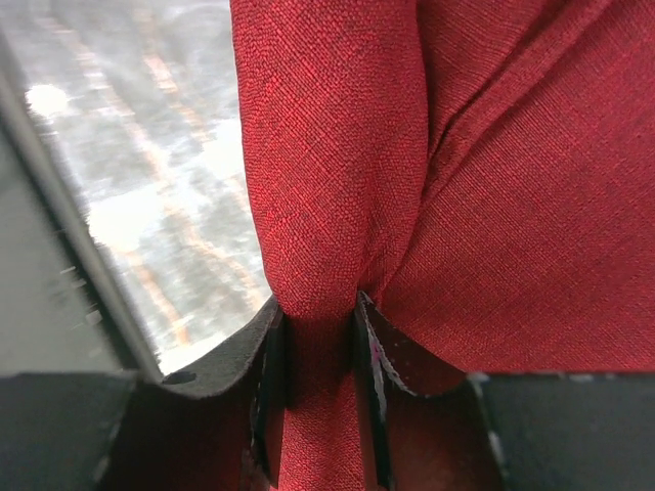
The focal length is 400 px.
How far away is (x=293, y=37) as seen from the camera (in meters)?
0.101

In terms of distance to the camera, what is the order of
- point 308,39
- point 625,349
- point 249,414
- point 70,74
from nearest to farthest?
point 249,414
point 308,39
point 625,349
point 70,74

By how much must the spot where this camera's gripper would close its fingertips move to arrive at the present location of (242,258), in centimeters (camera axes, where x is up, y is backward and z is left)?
(1.6, -1.6, 3.2)

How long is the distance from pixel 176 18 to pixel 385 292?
129 mm

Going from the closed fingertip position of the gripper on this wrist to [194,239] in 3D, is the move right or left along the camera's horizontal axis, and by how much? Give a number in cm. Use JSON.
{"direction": "left", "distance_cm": 5.3}

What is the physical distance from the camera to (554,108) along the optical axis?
0.121 meters

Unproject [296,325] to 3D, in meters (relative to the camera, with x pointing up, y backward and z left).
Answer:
(-0.023, -0.116, 0.009)

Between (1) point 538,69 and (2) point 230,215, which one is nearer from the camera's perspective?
(1) point 538,69

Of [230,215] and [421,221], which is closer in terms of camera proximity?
[421,221]

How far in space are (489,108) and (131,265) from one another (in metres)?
0.158

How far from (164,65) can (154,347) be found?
0.123 m

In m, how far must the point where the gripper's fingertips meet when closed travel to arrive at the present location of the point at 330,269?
0.042

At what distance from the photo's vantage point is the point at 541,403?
3.3 centimetres

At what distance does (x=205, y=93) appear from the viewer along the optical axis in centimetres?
15.4

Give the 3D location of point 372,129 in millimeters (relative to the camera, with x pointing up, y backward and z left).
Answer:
(30, -103, -12)

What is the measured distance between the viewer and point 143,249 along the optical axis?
0.176 meters

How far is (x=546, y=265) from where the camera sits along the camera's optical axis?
0.132 m

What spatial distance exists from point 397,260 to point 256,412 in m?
0.070

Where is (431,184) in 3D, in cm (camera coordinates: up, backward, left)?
(2.0, -13.0, -3.4)

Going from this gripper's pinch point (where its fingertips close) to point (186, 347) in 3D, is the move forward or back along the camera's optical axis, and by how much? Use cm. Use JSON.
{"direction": "forward", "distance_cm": 3.2}

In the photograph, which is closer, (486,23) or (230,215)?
(486,23)

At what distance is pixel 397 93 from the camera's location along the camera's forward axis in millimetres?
104

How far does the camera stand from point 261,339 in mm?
99

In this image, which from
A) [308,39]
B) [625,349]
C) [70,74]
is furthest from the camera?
[70,74]

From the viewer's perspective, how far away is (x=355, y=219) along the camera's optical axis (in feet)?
0.353

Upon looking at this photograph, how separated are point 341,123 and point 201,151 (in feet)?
0.263

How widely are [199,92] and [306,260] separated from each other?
90 millimetres
